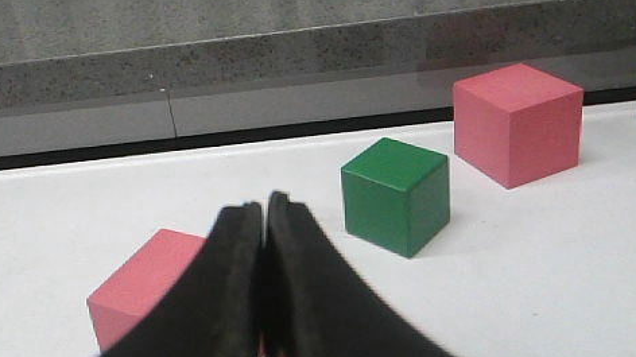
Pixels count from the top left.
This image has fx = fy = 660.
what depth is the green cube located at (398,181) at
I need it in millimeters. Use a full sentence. Along the camera's viewing axis, the green cube located at (398,181) is 390 millimeters out.
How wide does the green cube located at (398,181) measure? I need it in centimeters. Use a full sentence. The real width of the green cube located at (398,181) is roughly 7.2 centimeters.
